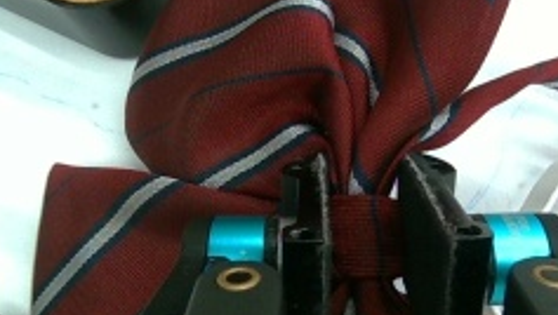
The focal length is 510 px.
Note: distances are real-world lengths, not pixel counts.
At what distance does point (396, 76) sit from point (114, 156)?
8.9 centimetres

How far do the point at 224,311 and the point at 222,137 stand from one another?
4.5cm

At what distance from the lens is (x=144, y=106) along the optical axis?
107 mm

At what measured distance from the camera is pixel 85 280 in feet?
0.322

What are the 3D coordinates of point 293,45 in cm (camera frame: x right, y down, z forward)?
(0.3, -2.1, 9.8)

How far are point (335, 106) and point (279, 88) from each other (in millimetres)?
11

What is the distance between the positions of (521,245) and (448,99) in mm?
33

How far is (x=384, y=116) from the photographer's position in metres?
0.098

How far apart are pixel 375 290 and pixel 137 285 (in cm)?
4.4

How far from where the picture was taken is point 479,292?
71 mm

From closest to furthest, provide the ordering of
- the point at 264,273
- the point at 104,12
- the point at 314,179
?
1. the point at 264,273
2. the point at 314,179
3. the point at 104,12

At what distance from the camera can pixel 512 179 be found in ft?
0.450

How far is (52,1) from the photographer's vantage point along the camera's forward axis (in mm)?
134

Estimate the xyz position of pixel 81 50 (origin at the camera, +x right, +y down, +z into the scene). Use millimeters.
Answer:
(-61, -33, 163)

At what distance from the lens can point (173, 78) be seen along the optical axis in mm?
104

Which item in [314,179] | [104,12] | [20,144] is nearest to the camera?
[314,179]

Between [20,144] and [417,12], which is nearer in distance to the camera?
[417,12]

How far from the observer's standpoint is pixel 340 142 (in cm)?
9.6

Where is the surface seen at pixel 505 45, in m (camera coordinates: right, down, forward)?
(0.068, -0.034, 0.151)

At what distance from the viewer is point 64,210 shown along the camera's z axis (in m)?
0.101

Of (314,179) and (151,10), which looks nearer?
(314,179)

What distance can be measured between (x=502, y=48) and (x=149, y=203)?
114 millimetres
